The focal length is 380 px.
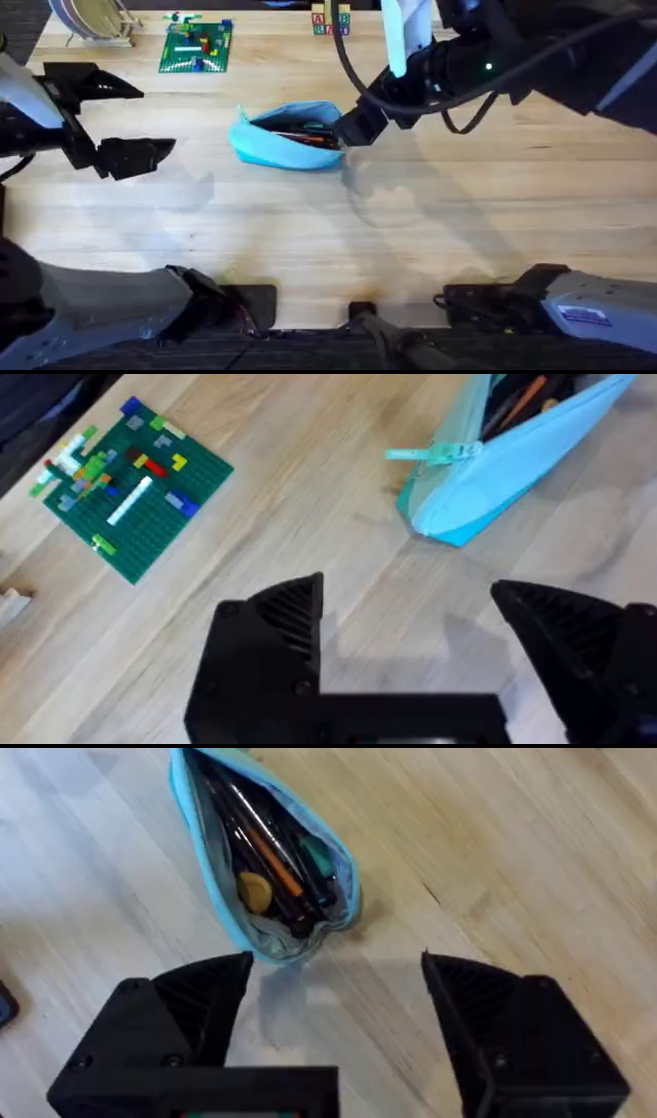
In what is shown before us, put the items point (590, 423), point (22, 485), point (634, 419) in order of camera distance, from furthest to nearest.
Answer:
point (22, 485), point (634, 419), point (590, 423)

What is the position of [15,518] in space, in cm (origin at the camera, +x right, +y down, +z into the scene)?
(-36.2, -4.7, 43.4)

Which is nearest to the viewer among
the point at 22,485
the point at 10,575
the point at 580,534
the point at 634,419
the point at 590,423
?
the point at 590,423

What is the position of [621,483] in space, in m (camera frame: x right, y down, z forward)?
(0.271, -0.069, 0.355)

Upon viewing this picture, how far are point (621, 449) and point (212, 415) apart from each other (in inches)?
16.69

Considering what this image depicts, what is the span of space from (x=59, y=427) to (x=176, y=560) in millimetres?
1298

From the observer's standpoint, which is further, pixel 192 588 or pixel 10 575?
pixel 10 575

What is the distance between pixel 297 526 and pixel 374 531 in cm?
7.9

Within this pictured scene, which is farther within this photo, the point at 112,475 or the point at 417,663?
the point at 112,475

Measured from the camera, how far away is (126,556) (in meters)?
0.397

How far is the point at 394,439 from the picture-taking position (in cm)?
39.9

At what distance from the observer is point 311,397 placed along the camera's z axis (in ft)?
1.403

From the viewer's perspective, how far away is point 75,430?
457 mm

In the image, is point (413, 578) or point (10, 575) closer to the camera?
point (413, 578)

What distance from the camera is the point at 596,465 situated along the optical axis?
364 millimetres

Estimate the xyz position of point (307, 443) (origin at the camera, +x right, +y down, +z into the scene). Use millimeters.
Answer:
(-23, -125, 411)

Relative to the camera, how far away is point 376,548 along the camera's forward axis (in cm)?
36.7

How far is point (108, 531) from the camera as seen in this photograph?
0.408 metres

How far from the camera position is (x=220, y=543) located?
390mm

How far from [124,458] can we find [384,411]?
0.915 feet

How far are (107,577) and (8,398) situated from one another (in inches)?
40.50

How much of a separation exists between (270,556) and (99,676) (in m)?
0.203

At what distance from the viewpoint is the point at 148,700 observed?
35.4 centimetres
